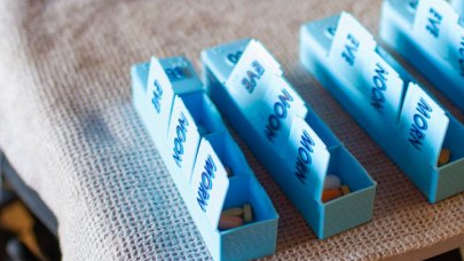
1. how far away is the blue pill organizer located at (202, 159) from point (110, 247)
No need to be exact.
The distance separating point (110, 247) and the blue pill organizer located at (202, 159) is roughly 68 mm.
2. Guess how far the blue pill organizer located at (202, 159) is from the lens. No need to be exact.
Looking through the camera, the blue pill organizer located at (202, 159) is about 674 mm away.
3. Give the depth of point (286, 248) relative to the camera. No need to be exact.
Point (286, 248) sits 683 mm from the camera.
